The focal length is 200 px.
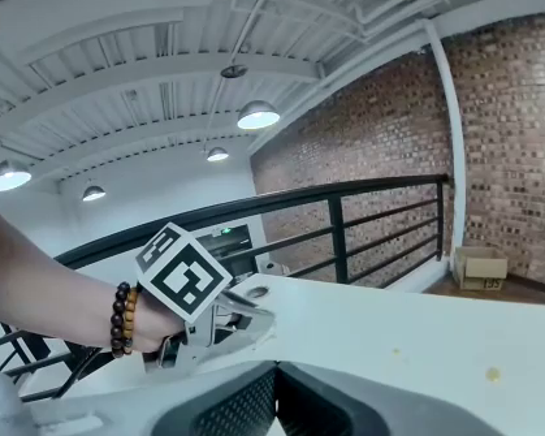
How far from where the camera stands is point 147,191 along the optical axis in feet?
15.666

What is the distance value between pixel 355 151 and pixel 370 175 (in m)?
0.403

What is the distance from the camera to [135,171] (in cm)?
464.5

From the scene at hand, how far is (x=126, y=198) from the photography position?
14.932 ft

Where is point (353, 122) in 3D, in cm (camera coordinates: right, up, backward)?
(106.9, 133.9, -255.7)

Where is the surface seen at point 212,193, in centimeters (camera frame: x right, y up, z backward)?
(-166.8, 72.3, -551.2)

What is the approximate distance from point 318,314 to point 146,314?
0.259 m

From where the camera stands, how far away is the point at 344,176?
2922mm

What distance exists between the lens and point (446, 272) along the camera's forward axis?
149.6cm

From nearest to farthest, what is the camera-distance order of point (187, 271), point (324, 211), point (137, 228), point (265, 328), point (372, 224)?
point (187, 271), point (265, 328), point (137, 228), point (372, 224), point (324, 211)

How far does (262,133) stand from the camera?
479.3cm

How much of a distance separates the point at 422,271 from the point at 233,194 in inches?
200.51

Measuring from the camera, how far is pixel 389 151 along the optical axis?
85.16 inches

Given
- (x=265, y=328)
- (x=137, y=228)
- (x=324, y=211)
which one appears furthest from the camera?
(x=324, y=211)

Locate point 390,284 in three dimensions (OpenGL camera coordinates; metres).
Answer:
(0.895, -0.464, -1.263)

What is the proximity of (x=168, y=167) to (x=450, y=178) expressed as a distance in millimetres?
5694

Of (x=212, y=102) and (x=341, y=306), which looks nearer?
(x=341, y=306)

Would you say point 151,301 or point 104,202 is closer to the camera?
point 151,301

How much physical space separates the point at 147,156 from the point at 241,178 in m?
2.603

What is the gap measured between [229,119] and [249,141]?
1768 millimetres

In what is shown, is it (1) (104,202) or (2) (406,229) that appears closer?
(2) (406,229)

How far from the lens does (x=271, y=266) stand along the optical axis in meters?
5.968

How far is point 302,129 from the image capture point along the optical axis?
3.573 meters
